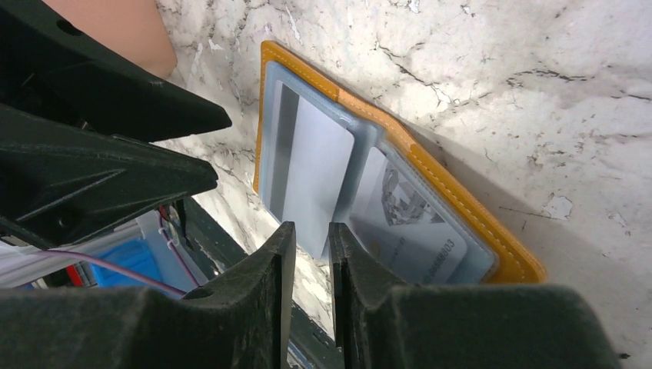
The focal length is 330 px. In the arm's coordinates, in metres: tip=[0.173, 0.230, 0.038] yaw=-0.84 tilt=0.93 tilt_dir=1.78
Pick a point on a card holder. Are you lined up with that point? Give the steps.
Card holder: pixel (347, 171)
Spot straight below the gripper: (340, 214)
Error right in the picture ~ 0.004 m
Error up in the picture ~ 0.024 m
Picture right, in the arm's axes = (cos(yaw), sin(yaw)) = (cos(-0.84), sin(-0.84)) = (0.667, -0.745)
Picture up, in the arm's axes = (-sin(yaw), cos(yaw)) = (0.745, 0.667)
Move = error right * picture right + error up * picture up = 0.004 * (0.667, -0.745) + 0.024 * (0.745, 0.667) = (0.021, 0.013) m
New position = tip + move = (0.173, 0.230) + (0.021, 0.013) = (0.194, 0.243) m
Length of the move = sqrt(0.021**2 + 0.013**2) = 0.025 m
Lined up (within 0.02 m)? 0.025 >= 0.02, so no
